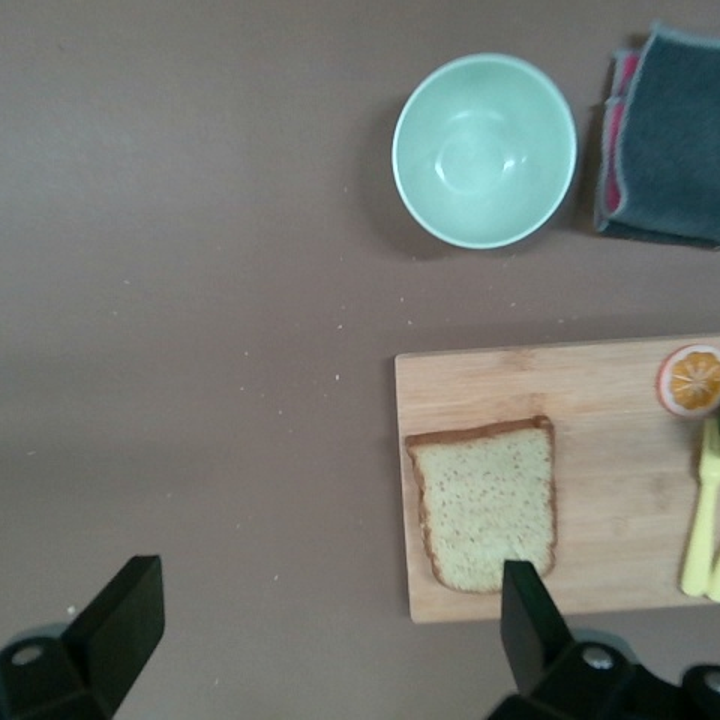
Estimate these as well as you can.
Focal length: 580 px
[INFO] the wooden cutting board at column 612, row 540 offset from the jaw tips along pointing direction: 30.8 cm.
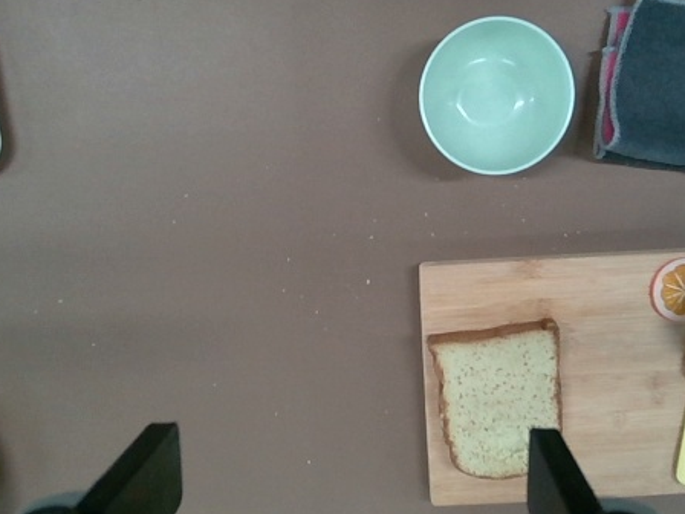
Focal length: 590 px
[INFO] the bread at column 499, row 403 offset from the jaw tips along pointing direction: 35.4 cm.
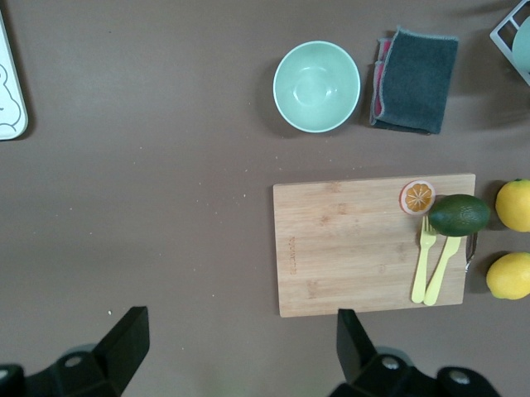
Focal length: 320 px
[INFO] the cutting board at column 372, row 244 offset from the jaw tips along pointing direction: 36.5 cm.
